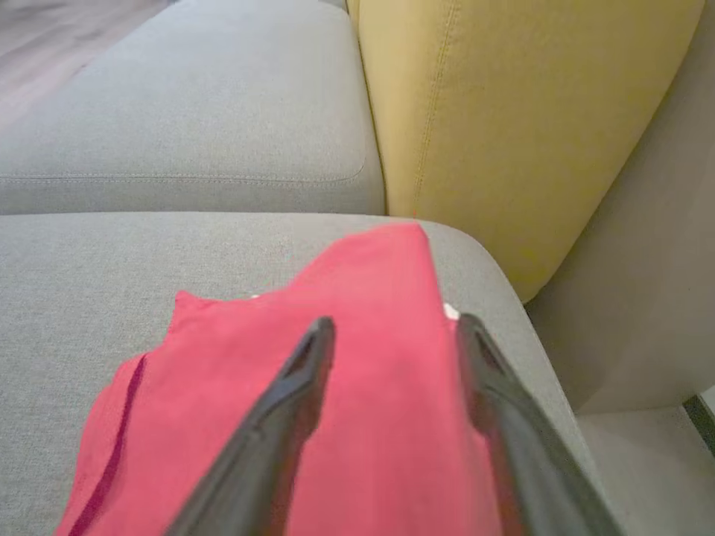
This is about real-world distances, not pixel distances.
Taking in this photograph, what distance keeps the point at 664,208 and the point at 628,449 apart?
1.467ft

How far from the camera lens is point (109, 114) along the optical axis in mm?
605

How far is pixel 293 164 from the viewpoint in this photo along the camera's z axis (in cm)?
55.1

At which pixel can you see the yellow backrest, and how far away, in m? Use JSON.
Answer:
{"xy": [509, 111], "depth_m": 0.398}

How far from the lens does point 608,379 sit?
0.521m

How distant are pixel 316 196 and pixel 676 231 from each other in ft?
1.516

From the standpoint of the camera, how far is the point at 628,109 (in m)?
0.395

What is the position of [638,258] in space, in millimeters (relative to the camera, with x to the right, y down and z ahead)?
(382, -14, 466)

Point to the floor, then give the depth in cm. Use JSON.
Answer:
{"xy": [660, 472], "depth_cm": 56.2}

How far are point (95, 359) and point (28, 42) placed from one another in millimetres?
2732

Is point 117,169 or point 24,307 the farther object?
point 117,169

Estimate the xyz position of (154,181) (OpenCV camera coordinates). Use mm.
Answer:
(-265, -113, 513)

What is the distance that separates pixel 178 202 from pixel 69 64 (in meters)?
1.924

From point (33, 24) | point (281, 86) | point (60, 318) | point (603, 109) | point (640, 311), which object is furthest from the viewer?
point (33, 24)

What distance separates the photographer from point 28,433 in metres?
0.218

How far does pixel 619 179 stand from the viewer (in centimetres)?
49.6

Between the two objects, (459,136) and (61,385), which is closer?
(61,385)

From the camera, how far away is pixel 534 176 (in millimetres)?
448

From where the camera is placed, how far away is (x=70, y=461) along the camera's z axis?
0.209 metres
